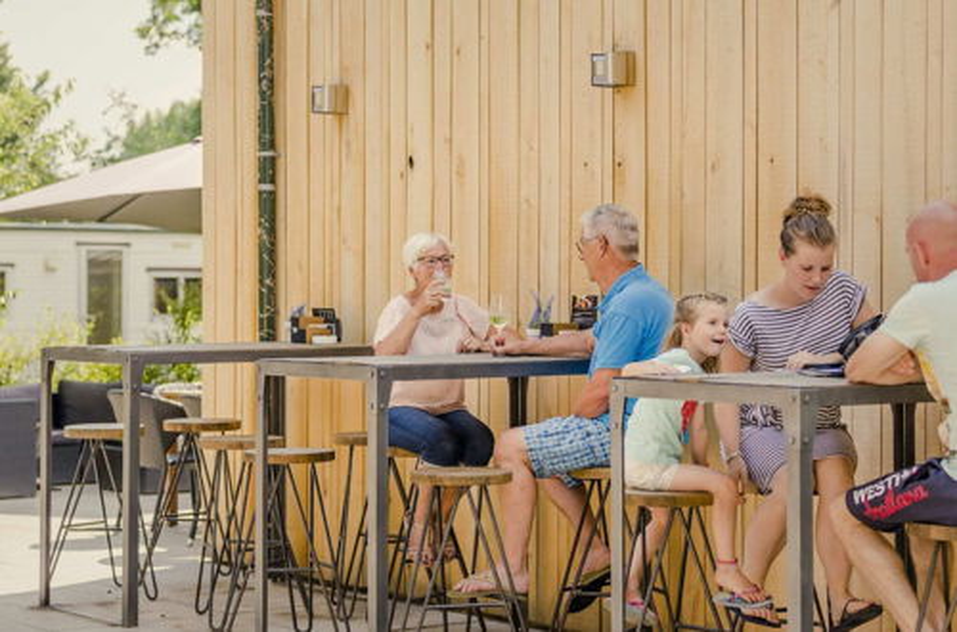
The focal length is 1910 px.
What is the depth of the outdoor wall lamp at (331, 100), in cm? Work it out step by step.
Edges: (310, 98), (348, 98)
Physical size ≈ 16.2 cm
Size in the image = 348 - 310 = 38 px
Depth = focal length · physical size / size in the image = 1910 · 16.2 / 38 = 814.3 cm
